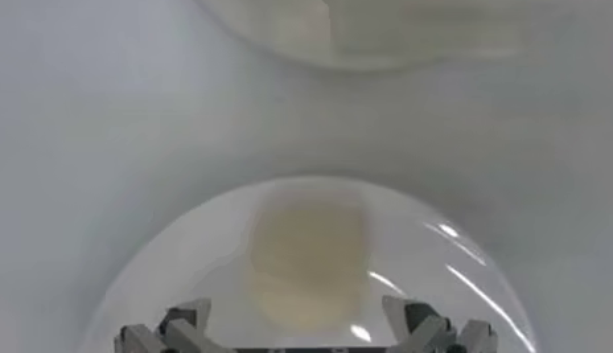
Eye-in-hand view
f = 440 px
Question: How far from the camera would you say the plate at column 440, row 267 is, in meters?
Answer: 0.304 meters

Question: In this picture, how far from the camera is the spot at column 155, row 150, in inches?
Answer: 11.8 inches

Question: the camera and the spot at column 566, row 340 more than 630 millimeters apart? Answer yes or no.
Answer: no

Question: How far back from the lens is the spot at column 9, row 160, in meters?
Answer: 0.288 meters

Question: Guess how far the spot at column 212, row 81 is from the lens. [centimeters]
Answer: 31.1 centimeters

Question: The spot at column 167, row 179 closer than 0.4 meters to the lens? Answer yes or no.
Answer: yes

